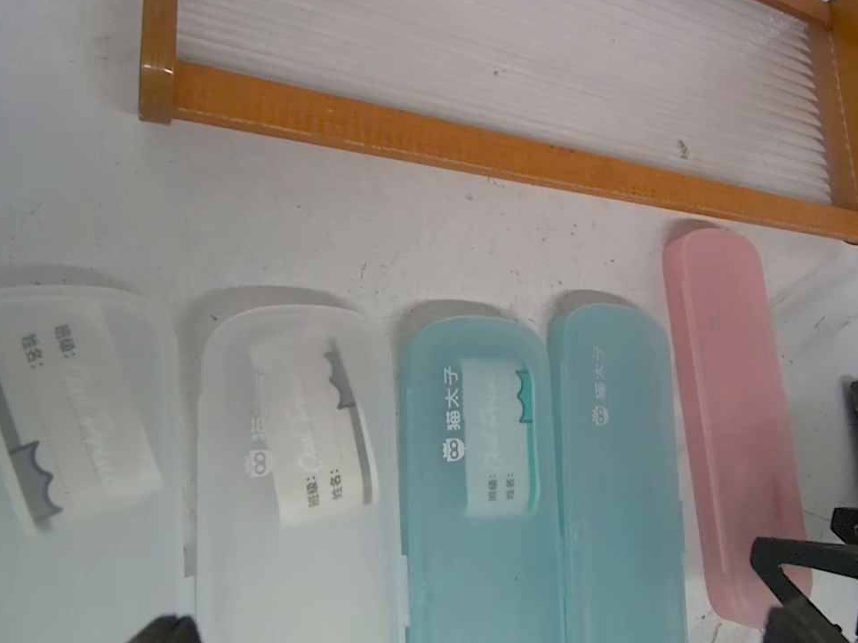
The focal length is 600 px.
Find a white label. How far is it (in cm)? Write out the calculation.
Location: (76, 456)
Endpoints: (31, 313), (94, 514)
Span in pixels = √((94 - 31)² + (514 - 313)²) = 211 px
Physical span ≈ 6.9 cm
Depth = focal length · physical span / span in pixels = 600 · 6.9 / 211 = 19.6 cm
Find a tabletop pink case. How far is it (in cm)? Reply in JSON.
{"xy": [717, 285], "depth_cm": 37.3}
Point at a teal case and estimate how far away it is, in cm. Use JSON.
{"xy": [479, 488], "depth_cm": 28.0}
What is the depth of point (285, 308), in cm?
25.1
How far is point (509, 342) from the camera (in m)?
0.300
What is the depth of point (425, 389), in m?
0.275
